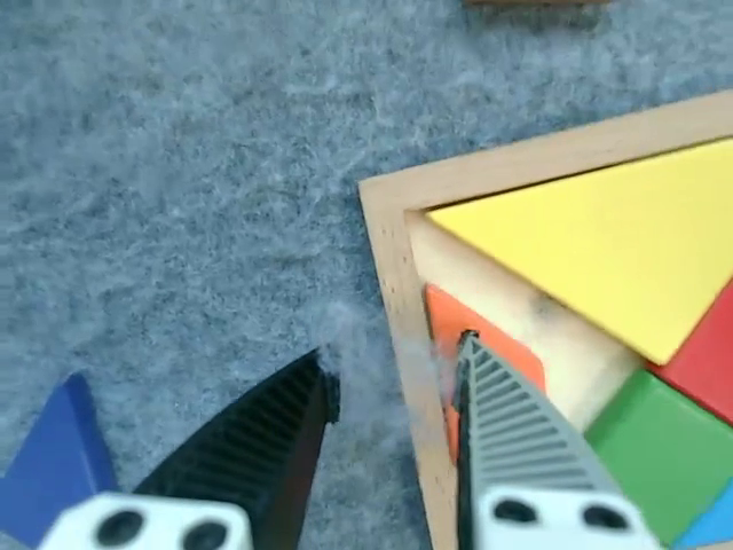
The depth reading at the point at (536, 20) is 12.1cm.
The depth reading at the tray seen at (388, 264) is 12.2cm.
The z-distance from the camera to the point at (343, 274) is 13.1cm.
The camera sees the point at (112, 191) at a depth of 12.9cm.
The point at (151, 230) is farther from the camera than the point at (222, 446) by 3.8cm.
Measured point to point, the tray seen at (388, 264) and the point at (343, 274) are 1.5cm apart.
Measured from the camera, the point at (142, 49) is 12.4cm away.
